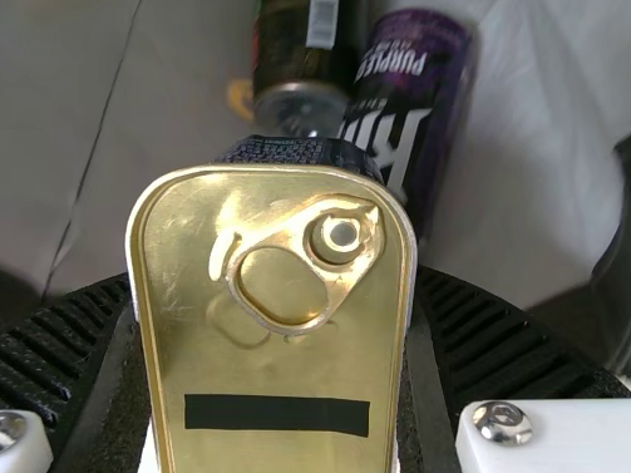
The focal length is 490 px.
camera depth of the spot at [387, 99] (millimeters) = 238
larger camera distance the spot at [523, 64] or the spot at [156, 286] = spot at [523, 64]
distance from camera to the spot at [395, 30] (millimeters) = 254
